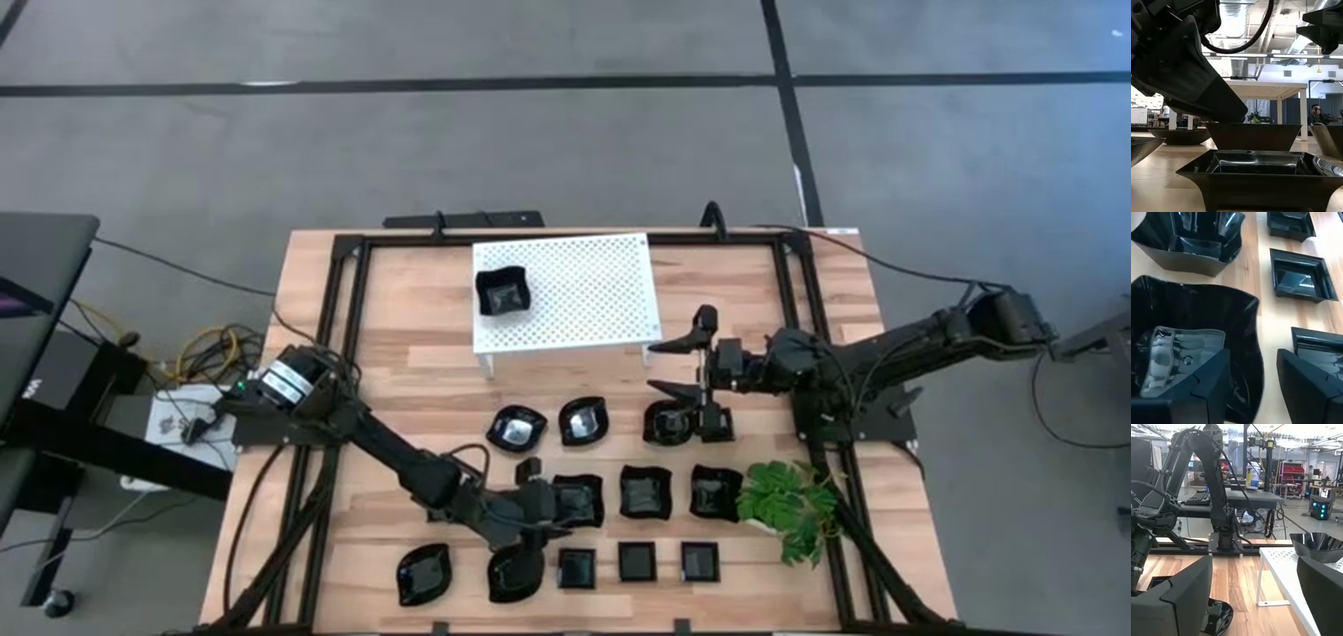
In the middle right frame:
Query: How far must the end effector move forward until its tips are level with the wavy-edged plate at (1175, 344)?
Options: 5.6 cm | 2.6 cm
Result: 2.6 cm
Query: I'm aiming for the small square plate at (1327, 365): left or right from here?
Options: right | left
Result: right
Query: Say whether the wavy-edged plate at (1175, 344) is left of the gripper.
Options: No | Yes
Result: Yes
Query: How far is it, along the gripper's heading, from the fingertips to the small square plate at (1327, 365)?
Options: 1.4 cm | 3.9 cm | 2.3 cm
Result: 3.9 cm
